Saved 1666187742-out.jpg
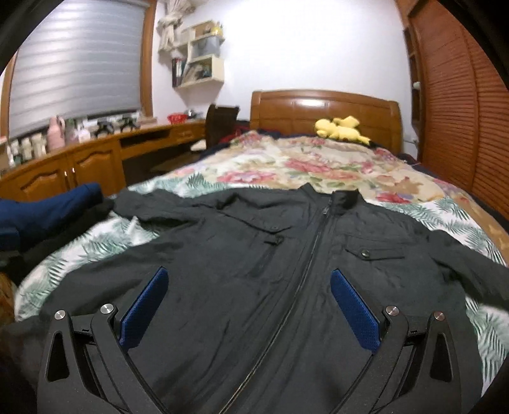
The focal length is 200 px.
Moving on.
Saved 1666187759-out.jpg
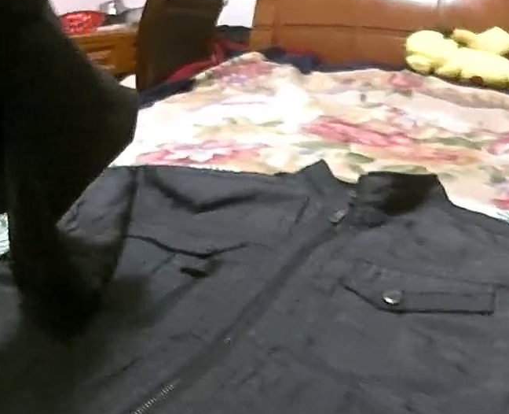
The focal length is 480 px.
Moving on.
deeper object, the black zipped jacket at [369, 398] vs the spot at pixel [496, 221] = The spot at pixel [496, 221].
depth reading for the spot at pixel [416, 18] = 1660 millimeters.
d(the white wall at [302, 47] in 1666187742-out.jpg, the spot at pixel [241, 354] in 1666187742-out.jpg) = 2167 millimeters.
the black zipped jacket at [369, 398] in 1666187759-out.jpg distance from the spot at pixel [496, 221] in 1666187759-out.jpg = 303 millimeters.
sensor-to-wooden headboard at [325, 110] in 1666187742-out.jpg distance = 1488 millimeters.
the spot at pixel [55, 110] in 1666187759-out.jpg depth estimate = 239 millimeters.
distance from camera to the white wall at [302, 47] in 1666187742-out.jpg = 1356 millimeters.
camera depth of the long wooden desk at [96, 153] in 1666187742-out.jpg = 849 millimeters.
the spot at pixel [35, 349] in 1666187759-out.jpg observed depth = 287 millimeters.
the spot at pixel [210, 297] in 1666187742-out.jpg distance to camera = 214 millimeters.
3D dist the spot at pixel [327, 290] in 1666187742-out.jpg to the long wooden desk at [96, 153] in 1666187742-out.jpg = 1262 millimeters.
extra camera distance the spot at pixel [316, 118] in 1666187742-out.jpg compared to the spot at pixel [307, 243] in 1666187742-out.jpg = 1213 millimeters.
